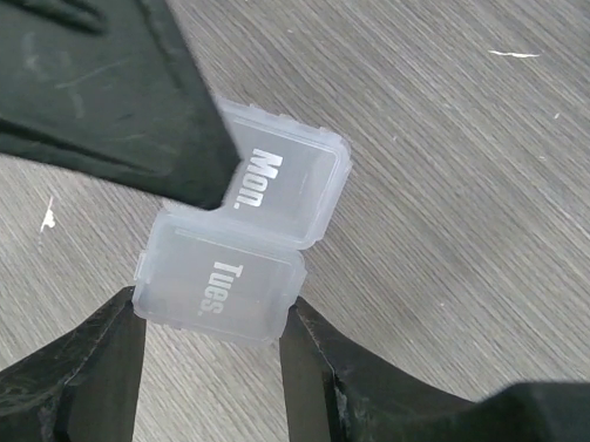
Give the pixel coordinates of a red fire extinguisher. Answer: I can't tell, because I don't see any red fire extinguisher.
Depth to pixel 22,74, please. (in cm) Answer: 7.6 centimetres
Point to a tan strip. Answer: I can't spot any tan strip.
So how far away from us is pixel 360,226 in this picture, in cm? Answer: 29.6 centimetres
Give a pixel on a pill box, and its distance along the optical axis in cm. Answer: 236,238, 11.8 centimetres
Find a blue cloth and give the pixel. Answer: I don't see a blue cloth.
